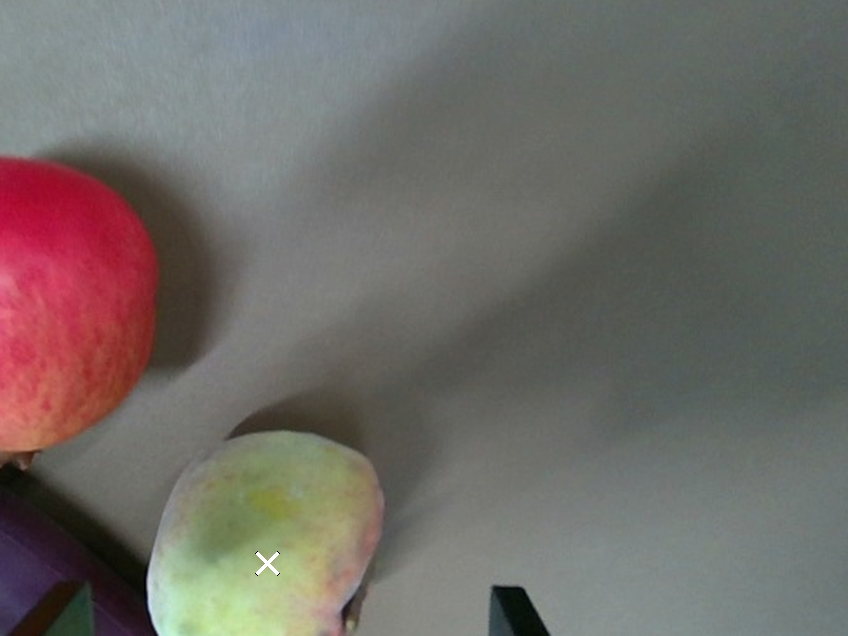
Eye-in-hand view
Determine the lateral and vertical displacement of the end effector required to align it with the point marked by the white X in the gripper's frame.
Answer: 0.009 m left, then 0.002 m up
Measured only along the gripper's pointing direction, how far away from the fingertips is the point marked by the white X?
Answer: approximately 0.017 m
